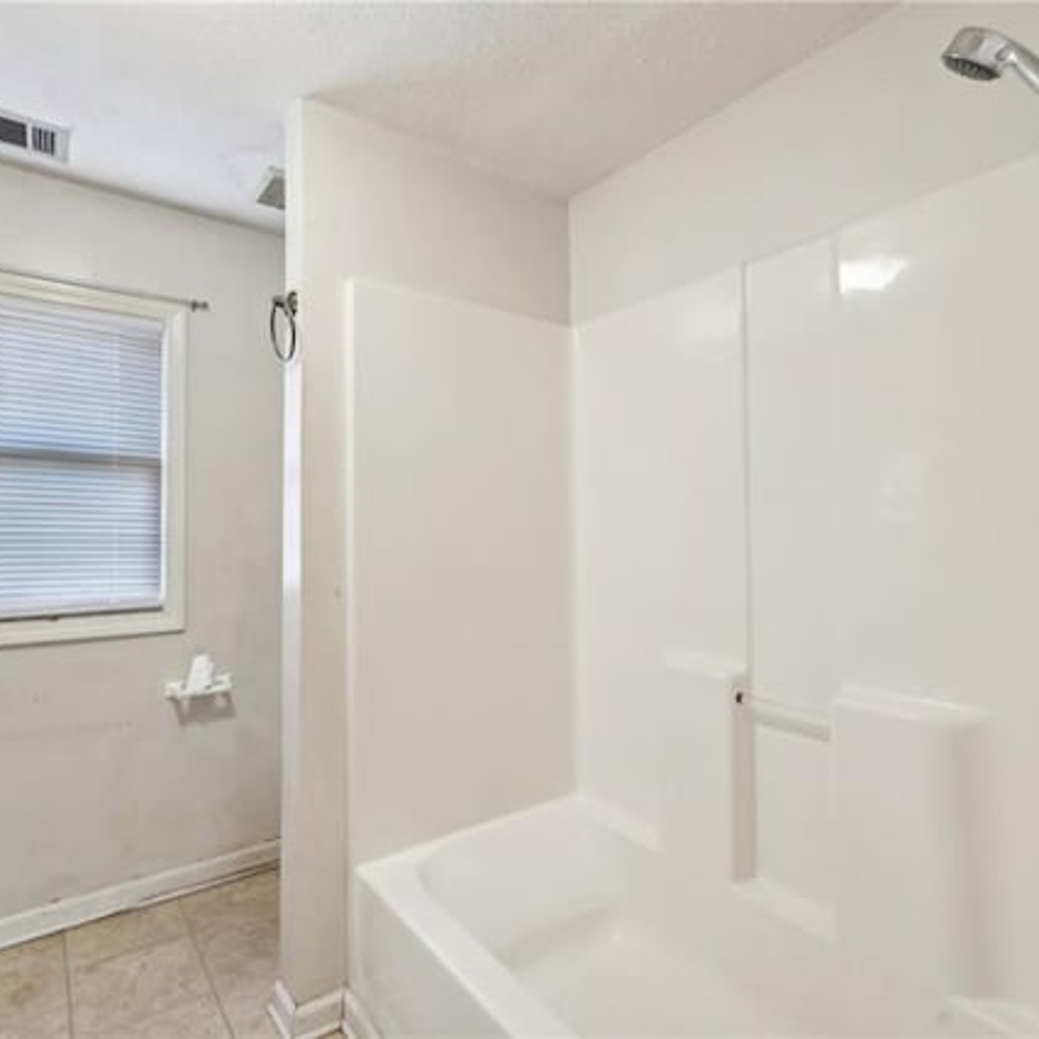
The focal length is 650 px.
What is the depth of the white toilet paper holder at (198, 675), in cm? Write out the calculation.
Opposite edges: (165, 684), (233, 684)
Real size ≈ 24.8 cm
Apparent size = 233 - 165 = 68 px
Distance from the camera = focal length × real size / apparent size = 650 × 24.8 / 68 = 237.1 cm
